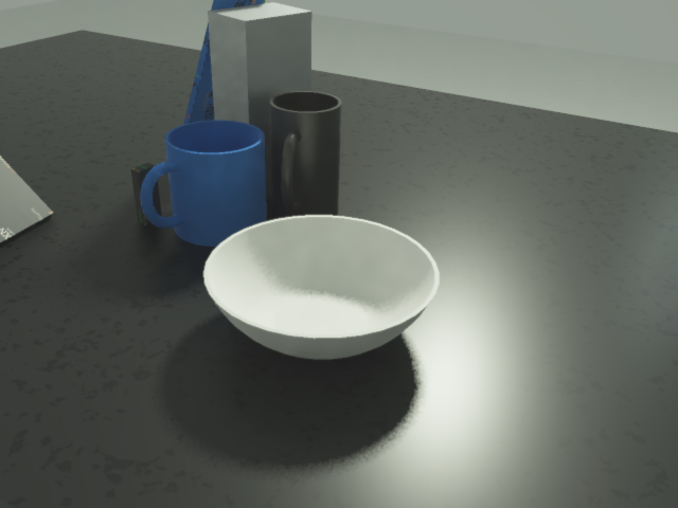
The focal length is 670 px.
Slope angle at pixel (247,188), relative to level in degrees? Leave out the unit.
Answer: 90
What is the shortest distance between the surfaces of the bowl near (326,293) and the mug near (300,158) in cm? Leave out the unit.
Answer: 4.4
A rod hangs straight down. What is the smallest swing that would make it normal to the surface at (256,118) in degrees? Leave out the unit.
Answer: 90
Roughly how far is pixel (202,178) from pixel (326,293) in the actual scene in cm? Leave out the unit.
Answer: 15.0
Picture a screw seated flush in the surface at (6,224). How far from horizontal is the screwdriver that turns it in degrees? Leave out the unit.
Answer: 47
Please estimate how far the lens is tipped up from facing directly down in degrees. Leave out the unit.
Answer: 60
